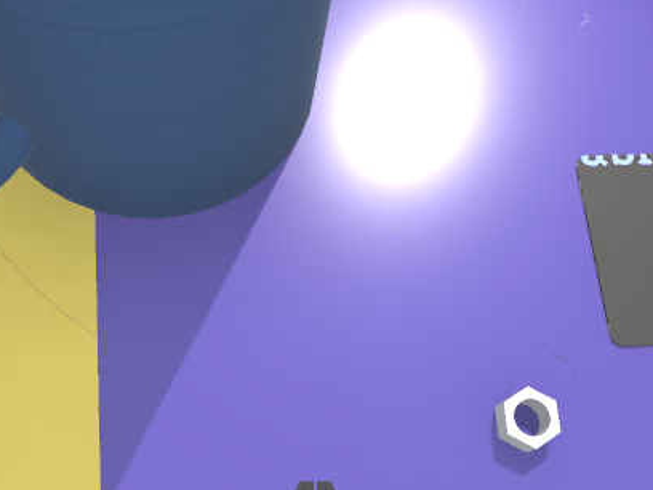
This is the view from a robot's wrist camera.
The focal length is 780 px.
Am I right that the nut @ <543, 412> is closer to the camera than the mug @ <77, 48>, or not? (Y/N)
N

Would you say the spot at pixel <452, 223> lies more than 8.9 centimetres from where the camera is? (Y/N)
Y

Is the spot at pixel <162, 23> or is the spot at pixel <276, 228> the farther one from the camera? Tell me briefly.
The spot at pixel <276, 228> is further.

Depth-wise, which is further back, the spot at pixel <594, 58> or the spot at pixel <429, 460>? Tell me briefly.
The spot at pixel <594, 58>, it's more distant.

Could you estimate how far the spot at pixel <375, 226> is from the camera? Tell me briefly.
Roughly 20.5 centimetres from the viewpoint.

Estimate the camera's range to the spot at pixel <92, 167>. Tell me briefly.
Maybe 17.4 centimetres.

